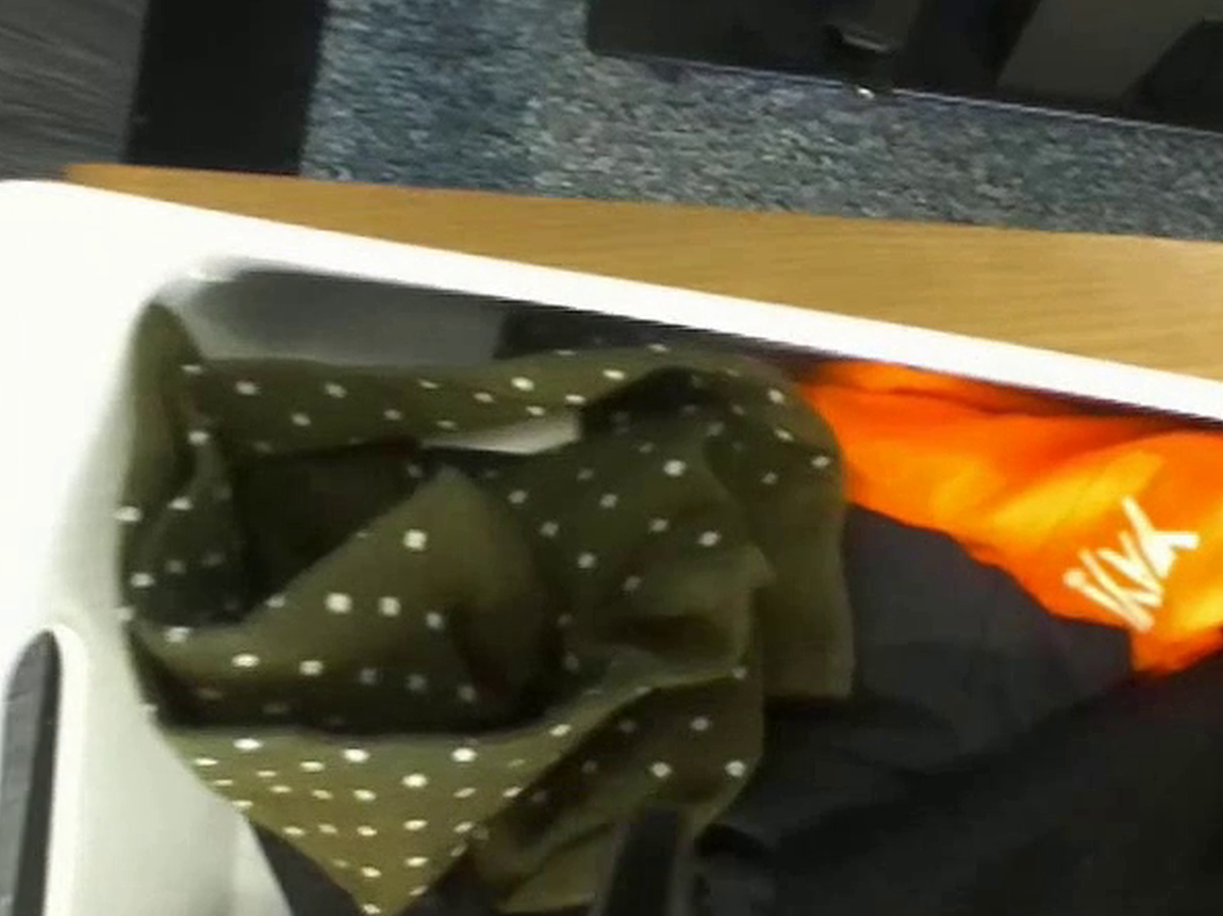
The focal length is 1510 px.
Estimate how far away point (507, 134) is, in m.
1.104
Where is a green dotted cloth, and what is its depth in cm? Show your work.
Location: (474, 624)
Edge pixels: (126, 602), (849, 652)
Size in the image = √((849 − 126)² + (652 − 602)²) = 725 px
Actual size ≈ 16.3 cm
Depth = focal length × actual size ÷ size in the image = 1510 × 16.3 ÷ 725 = 33.9 cm
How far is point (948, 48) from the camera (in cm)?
105.1
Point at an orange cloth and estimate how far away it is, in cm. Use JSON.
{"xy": [1162, 521], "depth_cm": 36.5}
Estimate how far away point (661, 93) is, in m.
1.094
